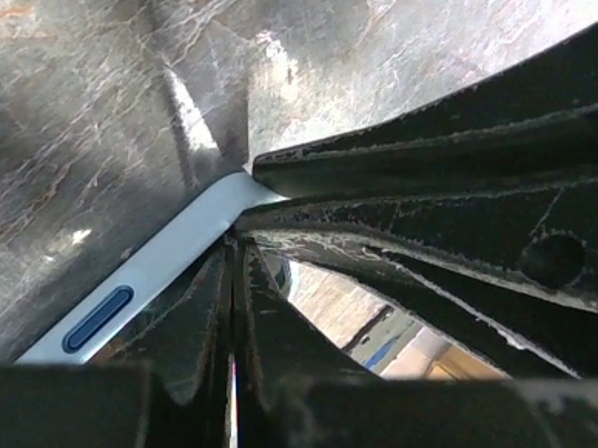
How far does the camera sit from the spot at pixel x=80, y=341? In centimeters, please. 12.9 centimeters
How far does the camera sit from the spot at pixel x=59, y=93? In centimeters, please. 9.4 centimeters
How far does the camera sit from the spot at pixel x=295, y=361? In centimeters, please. 8.0 centimeters
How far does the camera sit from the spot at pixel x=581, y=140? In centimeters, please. 9.4 centimeters
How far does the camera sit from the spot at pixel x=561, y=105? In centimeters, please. 9.3 centimeters
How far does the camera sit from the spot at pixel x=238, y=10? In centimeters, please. 11.5 centimeters
